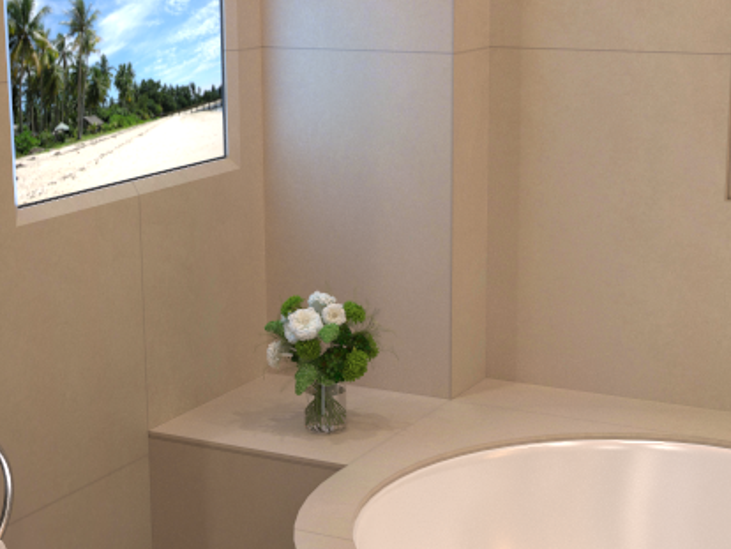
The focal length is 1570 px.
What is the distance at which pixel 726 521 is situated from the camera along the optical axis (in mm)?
2495

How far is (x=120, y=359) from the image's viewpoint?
2486 mm

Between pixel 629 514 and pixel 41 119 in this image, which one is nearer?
pixel 41 119

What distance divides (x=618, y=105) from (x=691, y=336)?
411mm

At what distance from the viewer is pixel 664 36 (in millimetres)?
2585

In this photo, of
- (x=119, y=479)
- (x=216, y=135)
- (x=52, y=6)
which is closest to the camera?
(x=52, y=6)

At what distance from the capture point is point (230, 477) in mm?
2513

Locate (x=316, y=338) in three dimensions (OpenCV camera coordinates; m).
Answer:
(-0.08, 0.10, 2.53)

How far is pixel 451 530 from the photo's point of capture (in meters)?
2.45

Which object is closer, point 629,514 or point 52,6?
point 52,6

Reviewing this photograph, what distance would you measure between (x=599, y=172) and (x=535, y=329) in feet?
1.02

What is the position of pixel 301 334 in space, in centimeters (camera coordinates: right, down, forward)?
(-10, 10, 248)

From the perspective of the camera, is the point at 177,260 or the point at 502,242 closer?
the point at 177,260

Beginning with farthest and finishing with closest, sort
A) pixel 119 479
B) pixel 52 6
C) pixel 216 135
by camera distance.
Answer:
pixel 216 135 → pixel 119 479 → pixel 52 6

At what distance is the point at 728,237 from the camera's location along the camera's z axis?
260 centimetres

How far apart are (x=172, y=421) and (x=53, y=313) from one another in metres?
0.38

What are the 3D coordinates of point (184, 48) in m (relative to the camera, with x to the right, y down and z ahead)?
(-0.30, -0.37, 2.59)

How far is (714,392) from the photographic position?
2666mm

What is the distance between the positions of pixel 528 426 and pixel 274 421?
423mm

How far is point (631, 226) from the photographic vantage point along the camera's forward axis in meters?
2.68

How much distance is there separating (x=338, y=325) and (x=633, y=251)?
552 millimetres

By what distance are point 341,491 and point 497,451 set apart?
13.0 inches

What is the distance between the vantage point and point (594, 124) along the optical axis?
2673 mm
